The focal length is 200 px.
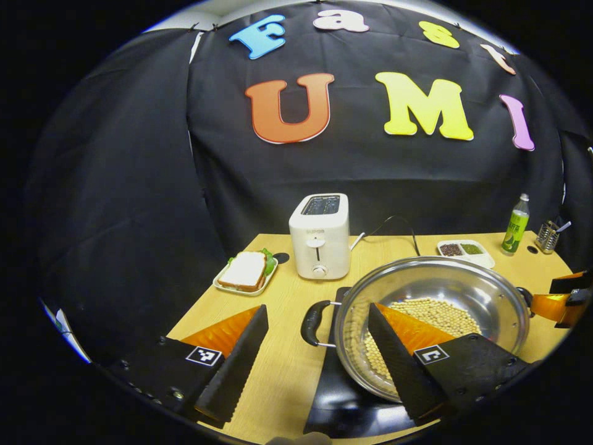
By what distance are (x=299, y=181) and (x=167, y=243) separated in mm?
522

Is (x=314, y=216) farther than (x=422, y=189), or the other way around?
(x=422, y=189)

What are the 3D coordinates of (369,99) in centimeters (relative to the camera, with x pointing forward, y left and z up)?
(48.4, -21.7, 44.9)

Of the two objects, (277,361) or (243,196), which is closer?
(277,361)

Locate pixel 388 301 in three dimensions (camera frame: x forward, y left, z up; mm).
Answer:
(262, -140, -142)

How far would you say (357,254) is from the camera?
0.516 meters

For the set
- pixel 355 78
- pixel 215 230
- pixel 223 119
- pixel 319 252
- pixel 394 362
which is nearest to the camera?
pixel 394 362

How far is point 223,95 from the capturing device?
569 mm

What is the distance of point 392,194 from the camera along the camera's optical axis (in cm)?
59.3

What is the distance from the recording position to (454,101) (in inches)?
15.15

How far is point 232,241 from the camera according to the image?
2.639ft

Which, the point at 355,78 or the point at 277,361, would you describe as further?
the point at 355,78

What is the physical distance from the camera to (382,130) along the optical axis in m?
0.518

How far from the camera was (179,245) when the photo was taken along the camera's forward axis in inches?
24.28

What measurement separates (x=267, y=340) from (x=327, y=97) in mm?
739

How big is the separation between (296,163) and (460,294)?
23.86 inches

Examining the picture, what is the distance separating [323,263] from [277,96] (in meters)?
0.618

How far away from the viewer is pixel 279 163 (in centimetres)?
63.8

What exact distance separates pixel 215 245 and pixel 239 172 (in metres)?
0.344

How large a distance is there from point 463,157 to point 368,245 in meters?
0.501

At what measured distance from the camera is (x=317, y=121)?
55.7 cm

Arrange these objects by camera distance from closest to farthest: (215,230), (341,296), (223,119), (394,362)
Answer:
(394,362) → (341,296) → (223,119) → (215,230)

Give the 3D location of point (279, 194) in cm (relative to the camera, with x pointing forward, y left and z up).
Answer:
(68.3, 6.1, 11.1)
